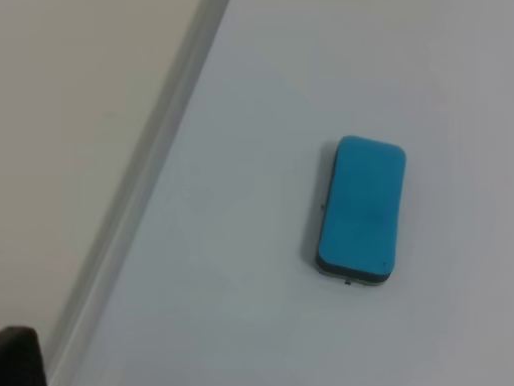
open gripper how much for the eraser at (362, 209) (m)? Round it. Roughly 0.05 m.
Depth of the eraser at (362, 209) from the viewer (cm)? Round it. Somewhere near 39 cm.
